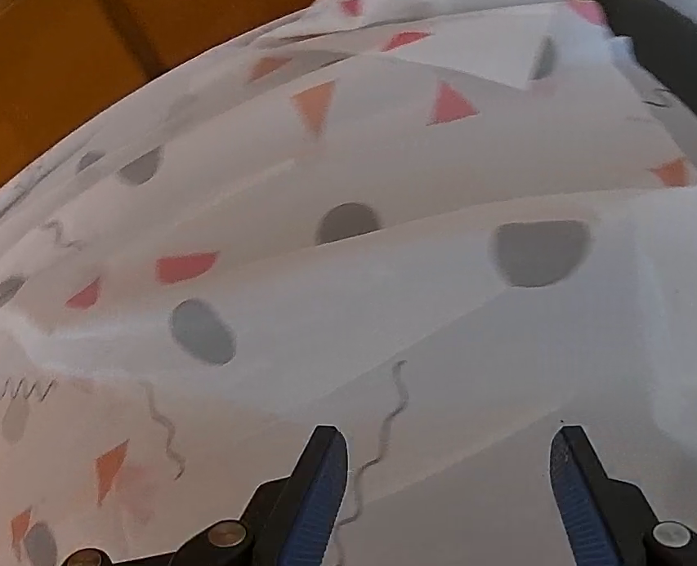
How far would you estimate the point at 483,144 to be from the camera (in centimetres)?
23.6

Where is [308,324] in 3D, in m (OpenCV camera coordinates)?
(-0.015, 0.015, 0.184)

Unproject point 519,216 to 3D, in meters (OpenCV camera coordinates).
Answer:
(0.053, -0.022, 0.151)

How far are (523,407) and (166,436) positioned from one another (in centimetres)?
15.7

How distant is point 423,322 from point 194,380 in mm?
110

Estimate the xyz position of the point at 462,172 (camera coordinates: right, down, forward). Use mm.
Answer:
(54, -53, 234)

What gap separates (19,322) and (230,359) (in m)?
0.180

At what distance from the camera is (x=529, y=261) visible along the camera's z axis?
0.487 feet

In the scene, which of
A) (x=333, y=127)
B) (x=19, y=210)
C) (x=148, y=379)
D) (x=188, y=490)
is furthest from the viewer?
(x=19, y=210)

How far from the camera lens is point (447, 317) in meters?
0.164

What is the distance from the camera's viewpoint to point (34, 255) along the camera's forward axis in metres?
0.281

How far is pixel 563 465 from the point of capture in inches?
3.79

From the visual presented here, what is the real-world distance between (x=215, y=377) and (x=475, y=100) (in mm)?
184

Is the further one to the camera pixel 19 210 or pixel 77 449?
pixel 19 210

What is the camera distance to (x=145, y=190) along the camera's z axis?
0.870ft

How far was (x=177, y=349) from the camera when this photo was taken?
8.30 inches

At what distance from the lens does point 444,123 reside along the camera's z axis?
0.244 metres

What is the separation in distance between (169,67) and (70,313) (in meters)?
0.203

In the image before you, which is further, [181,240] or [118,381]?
[181,240]

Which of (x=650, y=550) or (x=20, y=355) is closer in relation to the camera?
(x=650, y=550)

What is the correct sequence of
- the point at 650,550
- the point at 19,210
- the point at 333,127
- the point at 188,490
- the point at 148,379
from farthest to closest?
the point at 19,210
the point at 333,127
the point at 148,379
the point at 188,490
the point at 650,550

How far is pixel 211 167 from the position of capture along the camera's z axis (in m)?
0.263

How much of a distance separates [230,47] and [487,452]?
314 millimetres
